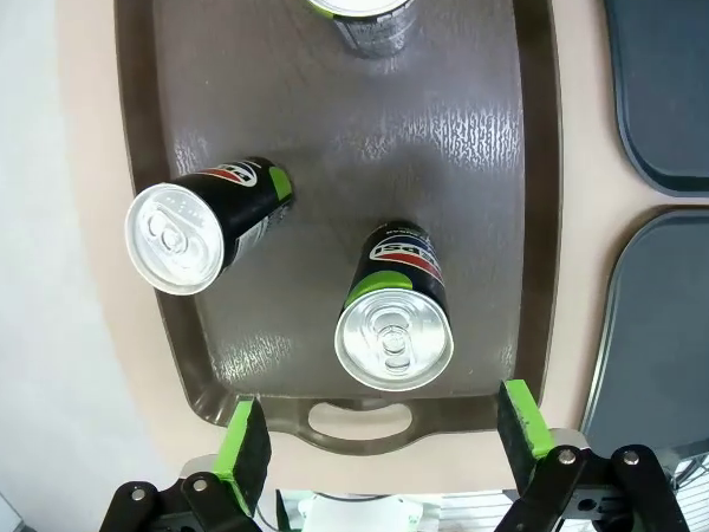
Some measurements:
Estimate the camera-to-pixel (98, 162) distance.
Along the camera's viewing axis, pixel (98, 162) is 29.5 cm out.
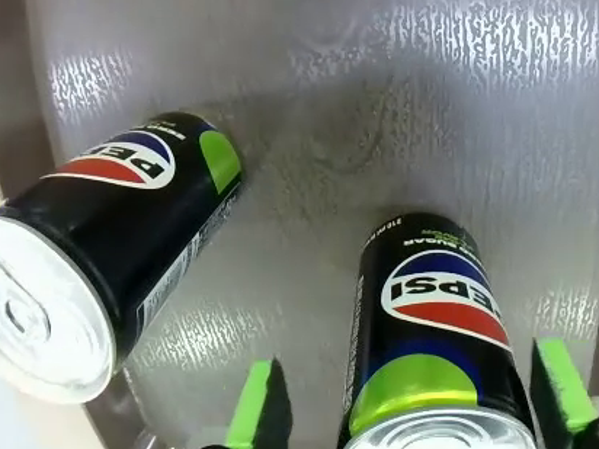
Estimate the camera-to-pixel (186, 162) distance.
Along the camera's viewing axis, pixel (186, 162) is 16.9 cm out.
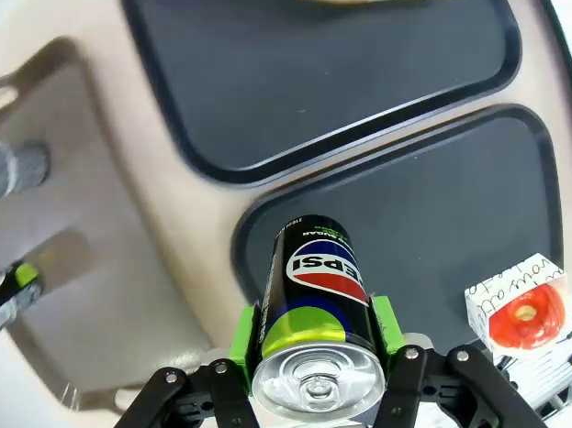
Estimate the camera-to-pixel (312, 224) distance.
Along the camera's viewing axis, pixel (312, 224) is 18.0 cm out.
